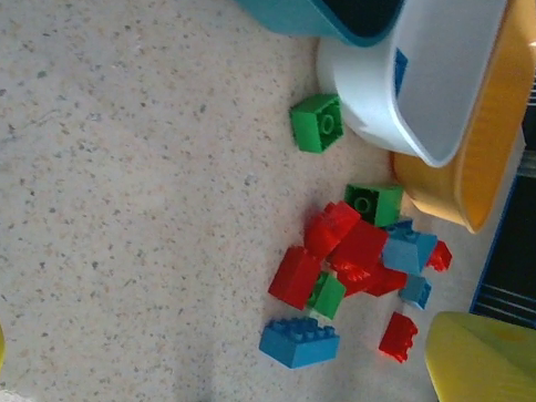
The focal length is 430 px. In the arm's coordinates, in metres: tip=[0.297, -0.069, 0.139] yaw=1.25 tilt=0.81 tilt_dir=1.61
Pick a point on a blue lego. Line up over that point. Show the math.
Blue lego: pixel (294, 342)
Where the gripper would land: (3, 208)
Gap right in the picture ≈ 0.178 m
Gap up in the picture ≈ -0.133 m
Picture right, in the arm's axes = (cos(yaw), sin(yaw)) = (cos(1.25), sin(1.25)) = (0.315, 0.949)
Picture up, in the arm's axes = (-sin(yaw), cos(yaw)) = (-0.949, 0.315)
Move = gap right * picture right + gap up * picture up = 0.178 * (0.315, 0.949) + (-0.133) * (-0.949, 0.315) = (0.182, 0.127) m
New position = tip + move = (0.297, -0.069) + (0.182, 0.127) = (0.479, 0.058) m
Length of the move = sqrt(0.182^2 + 0.127^2) = 0.222 m
Already lined up (within 0.02 m)? 0.222 >= 0.02, so no
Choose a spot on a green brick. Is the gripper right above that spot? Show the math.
Green brick: pixel (316, 121)
Where the gripper would land: (3, 208)
Gap right in the picture ≈ 0.194 m
Gap up in the picture ≈ 0.026 m
Picture right, in the arm's axes = (cos(yaw), sin(yaw)) = (cos(1.25), sin(1.25)) = (0.315, 0.949)
Picture up, in the arm's axes = (-sin(yaw), cos(yaw)) = (-0.949, 0.315)
Move = gap right * picture right + gap up * picture up = 0.194 * (0.315, 0.949) + 0.026 * (-0.949, 0.315) = (0.036, 0.192) m
New position = tip + move = (0.297, -0.069) + (0.036, 0.192) = (0.333, 0.123) m
Length of the move = sqrt(0.036^2 + 0.192^2) = 0.195 m
Lined up (within 0.02 m)? 0.195 >= 0.02, so no
